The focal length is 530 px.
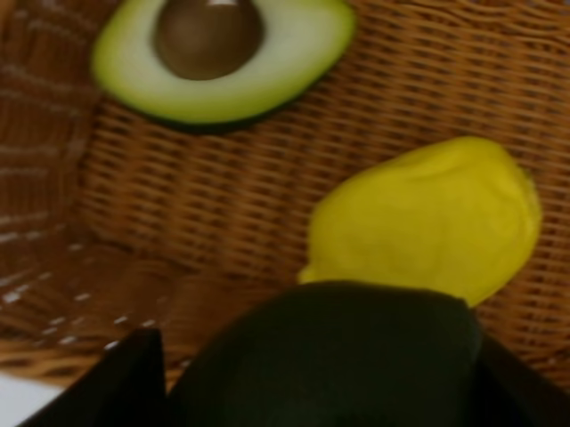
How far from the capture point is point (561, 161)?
25.6cm

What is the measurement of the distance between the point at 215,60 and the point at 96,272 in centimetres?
10.0

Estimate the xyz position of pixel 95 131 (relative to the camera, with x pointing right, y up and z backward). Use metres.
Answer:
(-0.084, 0.039, -0.243)

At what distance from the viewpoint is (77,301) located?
207mm

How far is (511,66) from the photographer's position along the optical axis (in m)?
0.26

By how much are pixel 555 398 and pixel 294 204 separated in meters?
0.17

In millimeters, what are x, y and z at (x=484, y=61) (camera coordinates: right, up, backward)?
(95, 73, -255)

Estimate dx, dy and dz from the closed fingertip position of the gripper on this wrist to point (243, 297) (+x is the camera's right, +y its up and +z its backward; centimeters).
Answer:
(-2.2, -0.5, -11.7)

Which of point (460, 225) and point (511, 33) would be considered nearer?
point (460, 225)

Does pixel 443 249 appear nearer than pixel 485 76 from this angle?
Yes

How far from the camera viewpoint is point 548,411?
0.308 ft

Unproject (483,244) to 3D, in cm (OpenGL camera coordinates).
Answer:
(7.4, -1.0, -19.8)

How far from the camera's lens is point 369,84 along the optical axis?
0.829ft

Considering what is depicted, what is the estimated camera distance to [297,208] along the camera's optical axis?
249 millimetres

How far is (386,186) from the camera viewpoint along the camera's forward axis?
19.6 centimetres

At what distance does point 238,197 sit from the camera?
248mm

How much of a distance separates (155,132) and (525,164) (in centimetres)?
17.3

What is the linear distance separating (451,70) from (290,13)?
0.306ft

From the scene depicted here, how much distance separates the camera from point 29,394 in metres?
0.09

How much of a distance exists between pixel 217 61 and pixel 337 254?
8.6cm

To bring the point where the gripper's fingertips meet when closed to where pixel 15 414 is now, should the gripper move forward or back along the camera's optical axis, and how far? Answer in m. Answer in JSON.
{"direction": "back", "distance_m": 0.035}

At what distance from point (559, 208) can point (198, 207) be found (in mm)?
170

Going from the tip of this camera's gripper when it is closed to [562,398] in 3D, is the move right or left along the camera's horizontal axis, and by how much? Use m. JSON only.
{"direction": "right", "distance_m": 0.043}

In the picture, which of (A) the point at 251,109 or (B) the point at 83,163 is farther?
(B) the point at 83,163

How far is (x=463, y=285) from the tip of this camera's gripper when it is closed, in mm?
100
